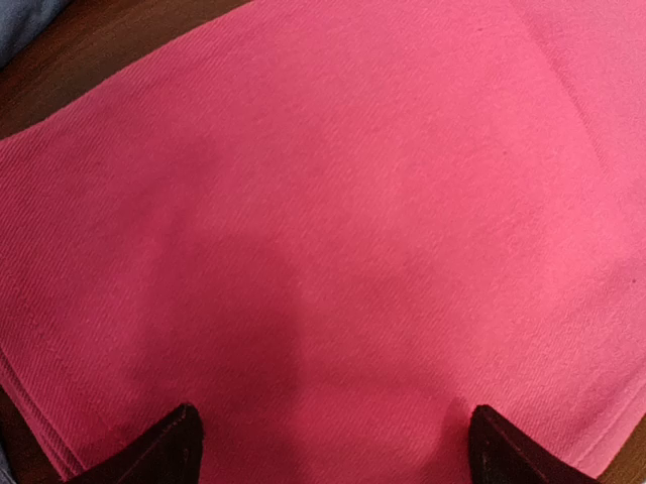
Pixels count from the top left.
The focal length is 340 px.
Find the depth of point column 97, row 102. Use meters. Digits only. -> 0.086
Could you estimate how far point column 577, row 414 is from the camera? Use meters. Digits only. -> 0.097
Estimate depth: point column 191, row 394. Use meters. Digits only. -> 0.088
0.05 metres — is point column 403, row 271 closer than that to the camera? -> no
Compute the norm of the vector from point column 267, row 98 to point column 403, row 271. Use meters. Digits only. -> 0.065
For this image, determine the depth of point column 48, row 240. Use meters. Digits only. -> 0.083
